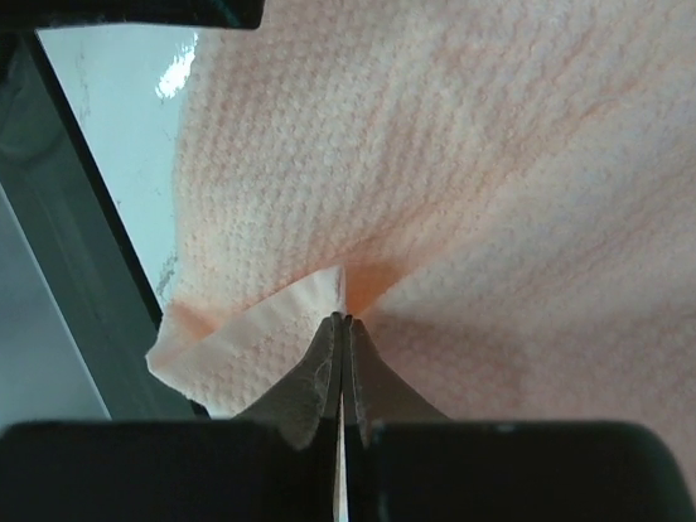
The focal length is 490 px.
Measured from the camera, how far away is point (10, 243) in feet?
1.248

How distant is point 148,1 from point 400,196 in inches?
3.18

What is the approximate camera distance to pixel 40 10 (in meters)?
0.093

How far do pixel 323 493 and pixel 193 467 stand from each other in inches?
1.06

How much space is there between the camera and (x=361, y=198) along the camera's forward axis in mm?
150

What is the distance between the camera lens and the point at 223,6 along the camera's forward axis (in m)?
0.105

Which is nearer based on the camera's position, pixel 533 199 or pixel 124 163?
pixel 533 199

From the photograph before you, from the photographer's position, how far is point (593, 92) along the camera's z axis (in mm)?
120

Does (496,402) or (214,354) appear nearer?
(496,402)

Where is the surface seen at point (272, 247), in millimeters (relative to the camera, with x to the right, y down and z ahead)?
(-25, -4, 164)

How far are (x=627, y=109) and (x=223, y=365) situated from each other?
0.143 m

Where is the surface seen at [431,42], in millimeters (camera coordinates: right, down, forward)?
(23, -59, 132)

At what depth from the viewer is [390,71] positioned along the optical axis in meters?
0.139

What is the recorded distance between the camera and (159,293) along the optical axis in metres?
0.277

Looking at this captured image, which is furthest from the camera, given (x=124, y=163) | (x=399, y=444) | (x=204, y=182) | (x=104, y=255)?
(x=104, y=255)

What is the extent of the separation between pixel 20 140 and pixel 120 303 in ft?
0.411

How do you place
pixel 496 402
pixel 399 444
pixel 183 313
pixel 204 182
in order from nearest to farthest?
pixel 399 444
pixel 496 402
pixel 204 182
pixel 183 313

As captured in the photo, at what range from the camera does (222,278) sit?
0.179 m

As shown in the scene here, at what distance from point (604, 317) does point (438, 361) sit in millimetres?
47

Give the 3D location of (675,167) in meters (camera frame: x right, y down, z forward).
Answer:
(0.075, -0.022, 0.112)

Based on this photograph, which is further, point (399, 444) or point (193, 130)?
point (193, 130)

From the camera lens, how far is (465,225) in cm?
14.2

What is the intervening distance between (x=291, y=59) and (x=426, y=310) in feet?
0.276
